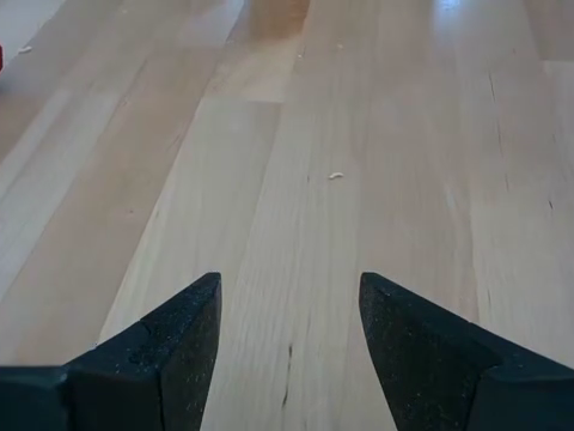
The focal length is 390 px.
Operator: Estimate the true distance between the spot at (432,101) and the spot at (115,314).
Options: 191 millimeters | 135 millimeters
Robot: 191 millimeters
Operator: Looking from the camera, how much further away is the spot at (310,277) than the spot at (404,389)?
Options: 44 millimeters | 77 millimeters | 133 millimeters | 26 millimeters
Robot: 77 millimeters
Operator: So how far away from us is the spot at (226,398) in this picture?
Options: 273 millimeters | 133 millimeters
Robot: 133 millimeters
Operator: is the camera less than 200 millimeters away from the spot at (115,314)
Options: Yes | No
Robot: Yes
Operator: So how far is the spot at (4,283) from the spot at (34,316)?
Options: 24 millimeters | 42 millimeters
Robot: 24 millimeters
